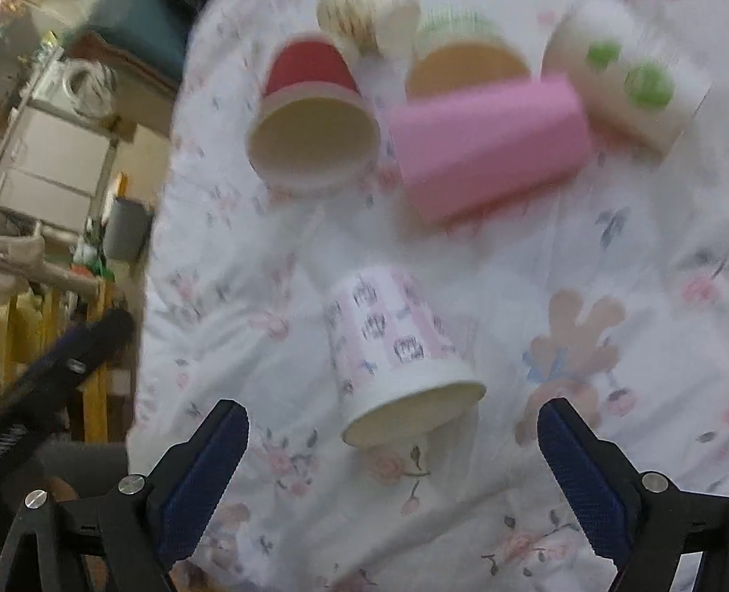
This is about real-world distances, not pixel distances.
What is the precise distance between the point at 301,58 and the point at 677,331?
28.4cm

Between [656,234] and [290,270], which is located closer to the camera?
[656,234]

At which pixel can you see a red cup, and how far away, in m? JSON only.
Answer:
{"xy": [311, 124], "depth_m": 0.230}

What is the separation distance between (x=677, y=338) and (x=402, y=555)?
17.9 cm

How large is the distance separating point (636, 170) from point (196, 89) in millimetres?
491

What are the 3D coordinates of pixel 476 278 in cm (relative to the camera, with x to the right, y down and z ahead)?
(6.1, -1.0, 20.4)

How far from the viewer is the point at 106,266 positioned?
1.706m

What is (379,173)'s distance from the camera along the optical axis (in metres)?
0.256

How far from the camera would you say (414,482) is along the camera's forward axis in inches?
7.63

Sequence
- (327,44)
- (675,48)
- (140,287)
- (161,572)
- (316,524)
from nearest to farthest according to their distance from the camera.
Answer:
(161,572) → (675,48) → (316,524) → (327,44) → (140,287)

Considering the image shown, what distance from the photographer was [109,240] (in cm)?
137.3

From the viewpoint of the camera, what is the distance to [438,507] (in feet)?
0.565

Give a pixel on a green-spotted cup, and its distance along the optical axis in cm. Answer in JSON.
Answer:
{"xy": [629, 80], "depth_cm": 13.2}

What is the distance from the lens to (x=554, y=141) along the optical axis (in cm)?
15.8

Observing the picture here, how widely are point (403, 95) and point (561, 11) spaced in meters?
0.146

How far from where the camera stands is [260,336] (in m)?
0.272

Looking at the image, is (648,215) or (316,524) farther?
(316,524)

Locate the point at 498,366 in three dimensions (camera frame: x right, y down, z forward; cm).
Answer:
(6.8, 3.6, 18.6)

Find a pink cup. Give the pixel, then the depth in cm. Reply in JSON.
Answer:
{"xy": [490, 143], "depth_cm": 16.3}

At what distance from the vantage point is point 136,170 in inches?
70.24
